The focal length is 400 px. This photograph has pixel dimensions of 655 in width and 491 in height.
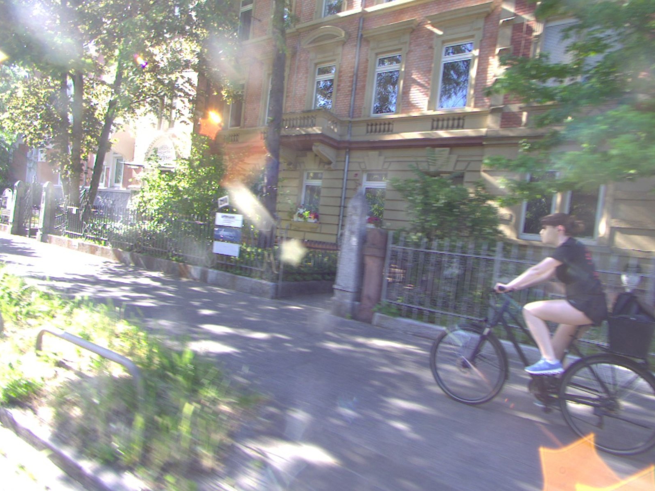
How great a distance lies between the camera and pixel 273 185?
10.8 meters

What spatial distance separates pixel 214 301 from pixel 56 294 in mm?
2237

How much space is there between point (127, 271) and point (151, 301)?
3556 millimetres

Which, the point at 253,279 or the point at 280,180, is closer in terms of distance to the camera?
the point at 253,279

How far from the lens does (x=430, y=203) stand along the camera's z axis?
6073mm

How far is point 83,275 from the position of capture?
329 inches

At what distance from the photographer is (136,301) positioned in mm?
6414

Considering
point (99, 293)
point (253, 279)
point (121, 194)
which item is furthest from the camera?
point (121, 194)

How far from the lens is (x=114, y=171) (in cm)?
2382

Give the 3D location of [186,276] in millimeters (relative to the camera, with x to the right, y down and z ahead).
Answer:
(-3151, 669, 9136)

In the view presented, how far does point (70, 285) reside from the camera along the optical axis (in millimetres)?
7233

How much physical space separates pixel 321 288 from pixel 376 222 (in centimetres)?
459

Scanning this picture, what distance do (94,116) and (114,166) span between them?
12.4m

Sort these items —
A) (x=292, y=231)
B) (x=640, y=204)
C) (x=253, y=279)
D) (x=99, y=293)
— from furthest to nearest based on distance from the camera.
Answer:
(x=292, y=231)
(x=640, y=204)
(x=253, y=279)
(x=99, y=293)

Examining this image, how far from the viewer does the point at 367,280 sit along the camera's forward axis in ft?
20.6

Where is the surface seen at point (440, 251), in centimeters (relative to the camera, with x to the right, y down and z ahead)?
(174, 9, 613)

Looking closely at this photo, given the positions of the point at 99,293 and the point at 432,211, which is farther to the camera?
the point at 99,293

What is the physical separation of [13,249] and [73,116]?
420 centimetres

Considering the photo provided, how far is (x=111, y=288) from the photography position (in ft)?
24.2

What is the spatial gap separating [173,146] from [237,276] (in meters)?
11.8

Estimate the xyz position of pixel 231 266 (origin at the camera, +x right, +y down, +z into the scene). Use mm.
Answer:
(-2038, 437, 8644)

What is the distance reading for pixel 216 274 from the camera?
8.51m

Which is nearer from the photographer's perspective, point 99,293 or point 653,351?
point 653,351
